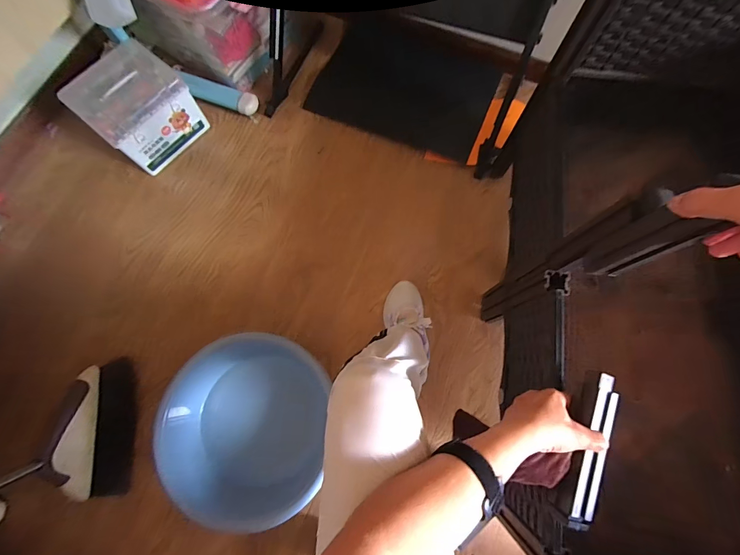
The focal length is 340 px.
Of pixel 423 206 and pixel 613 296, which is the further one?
pixel 423 206

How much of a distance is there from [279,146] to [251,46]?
28.0 centimetres

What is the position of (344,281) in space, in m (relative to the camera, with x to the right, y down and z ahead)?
(-0.067, 0.012, 0.891)

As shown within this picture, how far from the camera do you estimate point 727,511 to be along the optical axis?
53.5 centimetres

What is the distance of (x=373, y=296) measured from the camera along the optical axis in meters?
0.88

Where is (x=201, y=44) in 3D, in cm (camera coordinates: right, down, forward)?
(-46.1, -63.6, 91.7)

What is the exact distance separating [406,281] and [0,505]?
1025mm

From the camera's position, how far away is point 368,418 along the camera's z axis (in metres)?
0.35

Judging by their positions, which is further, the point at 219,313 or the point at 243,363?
the point at 219,313

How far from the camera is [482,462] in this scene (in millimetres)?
327

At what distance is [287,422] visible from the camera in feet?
2.34

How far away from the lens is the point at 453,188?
0.95 m

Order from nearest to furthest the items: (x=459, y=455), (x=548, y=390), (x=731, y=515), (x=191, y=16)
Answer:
(x=459, y=455)
(x=548, y=390)
(x=731, y=515)
(x=191, y=16)

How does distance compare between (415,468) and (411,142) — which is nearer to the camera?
(415,468)

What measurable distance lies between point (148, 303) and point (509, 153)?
0.98 meters

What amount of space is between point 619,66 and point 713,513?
0.78m

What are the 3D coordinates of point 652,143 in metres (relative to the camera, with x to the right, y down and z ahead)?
(0.583, -0.277, 0.693)

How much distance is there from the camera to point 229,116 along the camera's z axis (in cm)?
102.0

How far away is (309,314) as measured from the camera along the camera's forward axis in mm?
865

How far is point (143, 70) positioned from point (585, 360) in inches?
49.23

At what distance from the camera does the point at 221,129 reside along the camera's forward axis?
3.338 ft

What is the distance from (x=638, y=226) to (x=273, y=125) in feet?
3.18

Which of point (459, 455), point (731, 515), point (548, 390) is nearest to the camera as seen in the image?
point (459, 455)
